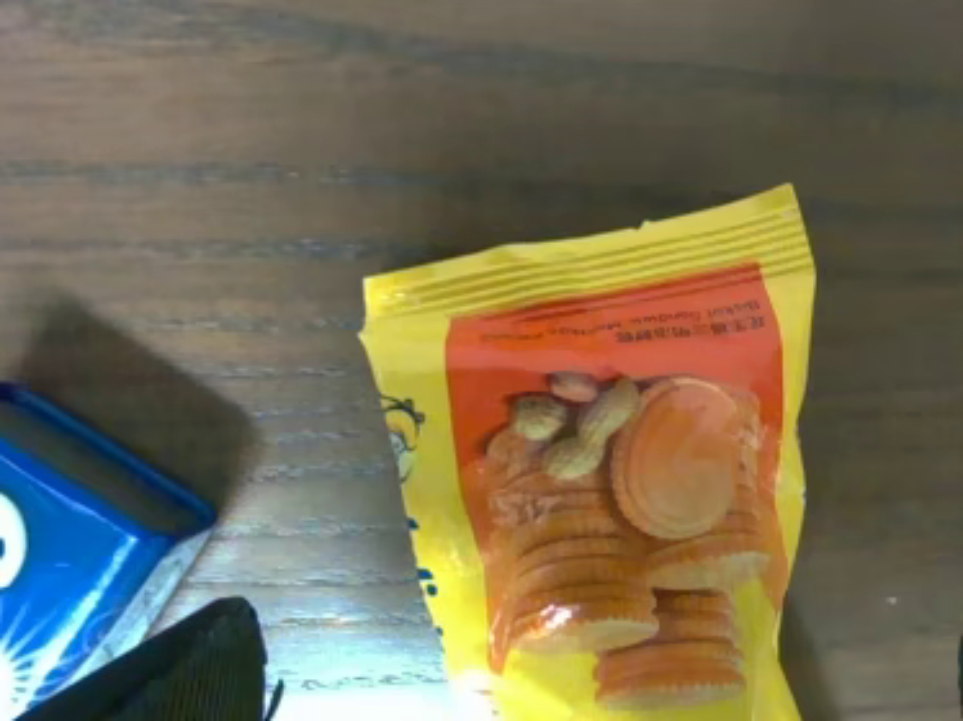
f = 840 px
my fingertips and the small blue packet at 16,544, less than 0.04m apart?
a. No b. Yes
a
